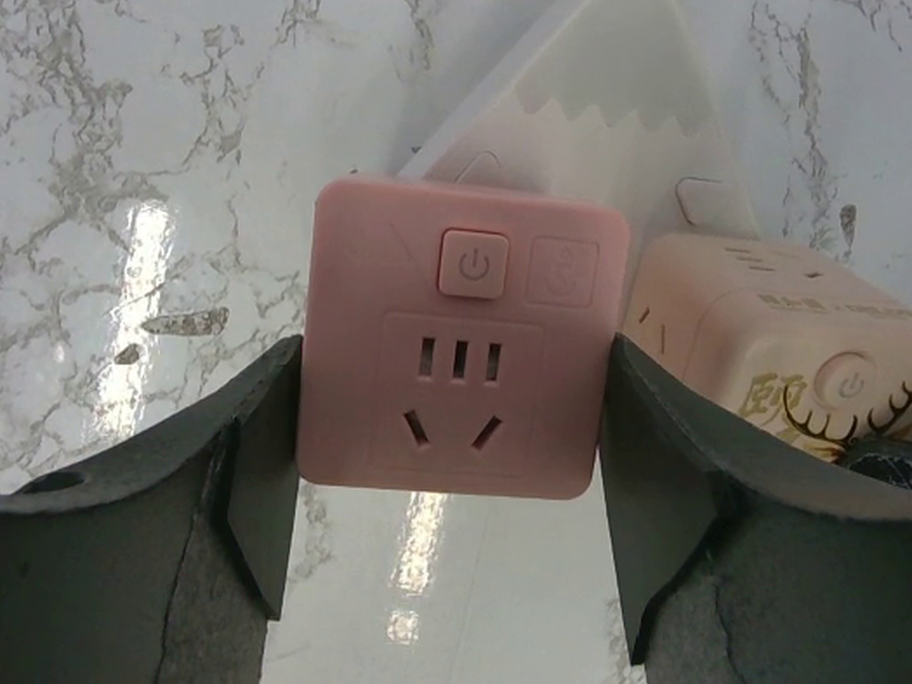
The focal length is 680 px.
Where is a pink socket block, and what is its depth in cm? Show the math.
Position in the image: (462, 302)
Edges: (448, 491), (475, 188)
Span in pixels = √((475 - 448)² + (491 - 188)²) = 304 px
True span ≈ 5.8 cm
Distance from the camera = focal length × true span / span in pixels = 680 × 5.8 / 304 = 13.0 cm
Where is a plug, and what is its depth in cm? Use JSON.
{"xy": [768, 328], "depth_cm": 14.5}
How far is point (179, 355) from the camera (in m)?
0.219
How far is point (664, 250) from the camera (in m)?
0.191
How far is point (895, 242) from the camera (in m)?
0.260
